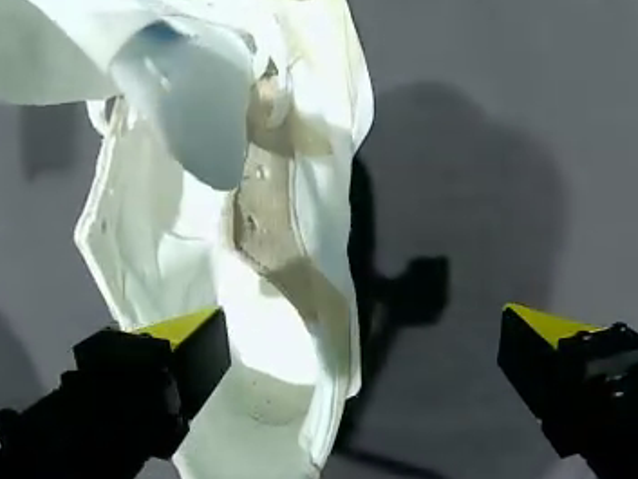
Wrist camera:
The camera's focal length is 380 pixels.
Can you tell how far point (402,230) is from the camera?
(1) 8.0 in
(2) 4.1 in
1
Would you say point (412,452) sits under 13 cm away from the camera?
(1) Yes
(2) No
2
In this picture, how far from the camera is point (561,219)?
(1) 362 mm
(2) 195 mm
2
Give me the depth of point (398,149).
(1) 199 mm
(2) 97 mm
1
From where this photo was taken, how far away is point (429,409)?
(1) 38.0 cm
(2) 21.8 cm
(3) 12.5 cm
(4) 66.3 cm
2
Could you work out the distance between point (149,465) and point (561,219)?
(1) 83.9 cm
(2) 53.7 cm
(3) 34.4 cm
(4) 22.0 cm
3
